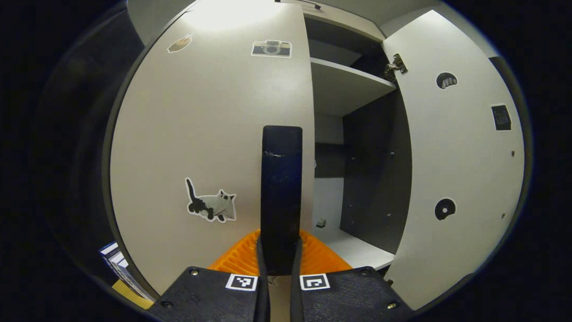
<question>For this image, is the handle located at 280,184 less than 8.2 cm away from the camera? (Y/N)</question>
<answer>N.</answer>
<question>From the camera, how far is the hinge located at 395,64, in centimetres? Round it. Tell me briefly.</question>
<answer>The hinge located at 395,64 has a depth from the camera of 25 cm.</answer>
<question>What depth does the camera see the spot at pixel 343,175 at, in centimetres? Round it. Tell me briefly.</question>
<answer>The distance between the lens and the spot at pixel 343,175 is 55 cm.</answer>
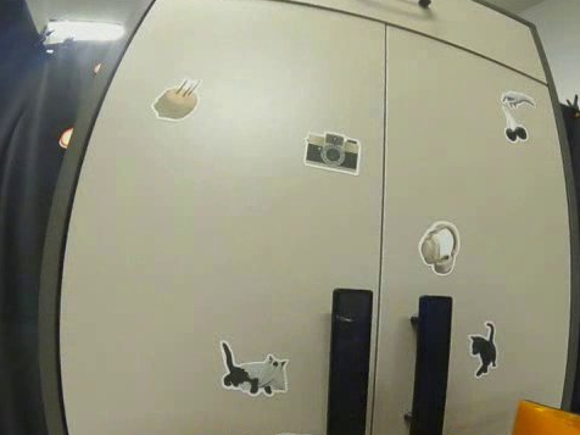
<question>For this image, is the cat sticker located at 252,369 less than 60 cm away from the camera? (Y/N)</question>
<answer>Y.</answer>
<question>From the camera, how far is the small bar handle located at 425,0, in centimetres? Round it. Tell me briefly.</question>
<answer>The small bar handle located at 425,0 has a depth from the camera of 40 cm.</answer>
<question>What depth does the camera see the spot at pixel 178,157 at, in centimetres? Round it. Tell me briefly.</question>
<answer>The distance between the lens and the spot at pixel 178,157 is 30 cm.</answer>
